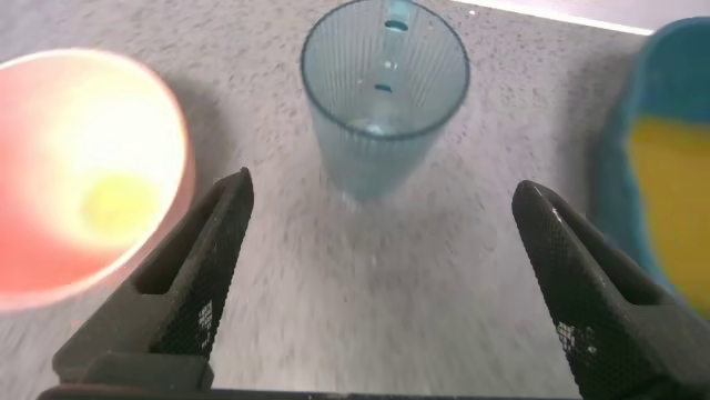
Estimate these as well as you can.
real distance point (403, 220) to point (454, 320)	78 mm
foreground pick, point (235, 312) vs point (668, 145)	Point (235, 312)
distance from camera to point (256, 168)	274 mm
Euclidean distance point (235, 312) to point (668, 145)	359 mm
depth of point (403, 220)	267 mm
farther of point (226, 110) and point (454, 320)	Point (226, 110)
